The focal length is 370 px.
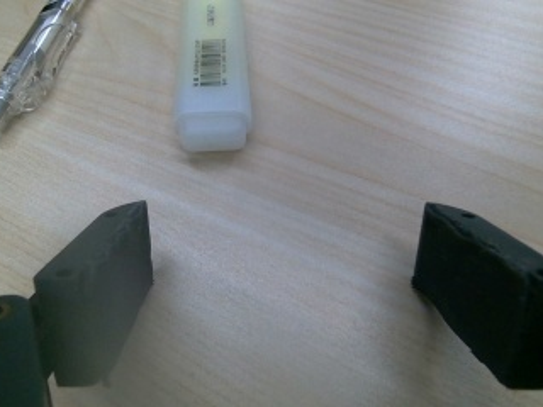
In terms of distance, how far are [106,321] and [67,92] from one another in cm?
10.7

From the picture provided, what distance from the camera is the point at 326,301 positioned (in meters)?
0.102

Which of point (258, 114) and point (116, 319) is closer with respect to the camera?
point (116, 319)

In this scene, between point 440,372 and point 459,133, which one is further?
point 459,133

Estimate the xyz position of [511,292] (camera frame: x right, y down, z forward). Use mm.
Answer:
(41, 15, 66)

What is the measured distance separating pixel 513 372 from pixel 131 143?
0.119 m

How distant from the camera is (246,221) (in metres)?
0.112

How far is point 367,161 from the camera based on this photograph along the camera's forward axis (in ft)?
0.410

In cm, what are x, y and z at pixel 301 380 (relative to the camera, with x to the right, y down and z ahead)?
(0.7, 4.4, 9.2)

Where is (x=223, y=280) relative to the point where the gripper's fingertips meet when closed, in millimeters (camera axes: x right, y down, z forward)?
(-16, 15, -10)

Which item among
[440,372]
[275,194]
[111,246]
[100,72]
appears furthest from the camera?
[100,72]

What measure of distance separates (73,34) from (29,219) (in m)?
0.085

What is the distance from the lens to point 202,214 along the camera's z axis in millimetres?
113

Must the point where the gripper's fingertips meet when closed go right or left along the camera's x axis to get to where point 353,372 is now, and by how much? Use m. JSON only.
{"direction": "right", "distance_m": 0.018}

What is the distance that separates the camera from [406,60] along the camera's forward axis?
0.494 feet

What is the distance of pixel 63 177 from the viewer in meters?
0.117

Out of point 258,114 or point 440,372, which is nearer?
point 440,372

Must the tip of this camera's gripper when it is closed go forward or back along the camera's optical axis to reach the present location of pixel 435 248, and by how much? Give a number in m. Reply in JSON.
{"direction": "back", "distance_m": 0.028}

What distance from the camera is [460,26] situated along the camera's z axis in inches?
6.41

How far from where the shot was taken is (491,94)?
143 mm

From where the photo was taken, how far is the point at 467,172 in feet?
0.409

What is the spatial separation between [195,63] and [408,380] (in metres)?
0.113

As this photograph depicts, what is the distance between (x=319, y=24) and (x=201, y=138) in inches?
3.31

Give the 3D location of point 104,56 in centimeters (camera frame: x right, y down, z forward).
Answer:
(-6.8, -5.9, 14.5)

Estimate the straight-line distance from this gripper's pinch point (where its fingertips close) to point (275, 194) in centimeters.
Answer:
1.1

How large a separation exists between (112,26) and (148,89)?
0.141 feet

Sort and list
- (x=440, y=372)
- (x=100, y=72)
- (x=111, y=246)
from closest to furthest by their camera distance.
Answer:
(x=111, y=246), (x=440, y=372), (x=100, y=72)
